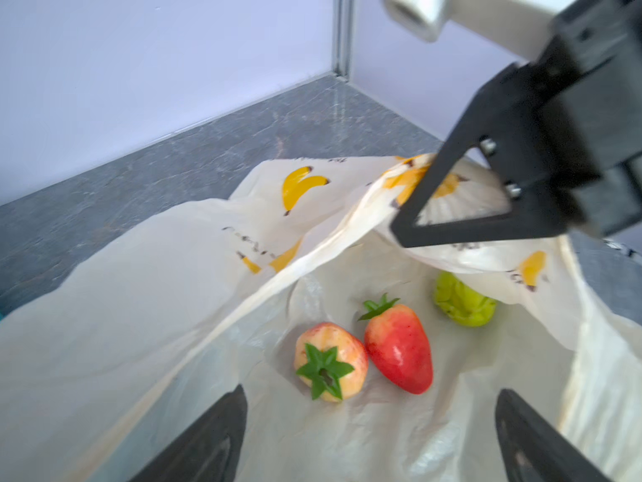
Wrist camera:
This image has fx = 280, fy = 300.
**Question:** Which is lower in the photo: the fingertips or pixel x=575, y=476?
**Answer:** Pixel x=575, y=476 is lower in the photo.

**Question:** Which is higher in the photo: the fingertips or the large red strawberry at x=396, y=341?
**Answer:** In the photo, the large red strawberry at x=396, y=341 appears higher than the fingertips.

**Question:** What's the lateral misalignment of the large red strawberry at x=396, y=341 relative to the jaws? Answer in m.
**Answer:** It's 0.032 m right.

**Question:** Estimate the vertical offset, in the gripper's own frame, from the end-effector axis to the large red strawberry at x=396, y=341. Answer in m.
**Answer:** Move the gripper 0.096 m down.

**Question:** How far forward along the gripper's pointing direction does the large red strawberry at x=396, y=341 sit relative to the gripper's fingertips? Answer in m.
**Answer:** 0.130 m from the fingertips.

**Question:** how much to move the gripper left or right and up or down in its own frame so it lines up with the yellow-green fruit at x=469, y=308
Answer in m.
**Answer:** You'd move 0.107 m right and 0.087 m down.

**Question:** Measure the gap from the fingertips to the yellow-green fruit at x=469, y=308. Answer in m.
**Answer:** Around 0.213 m, I'd say.

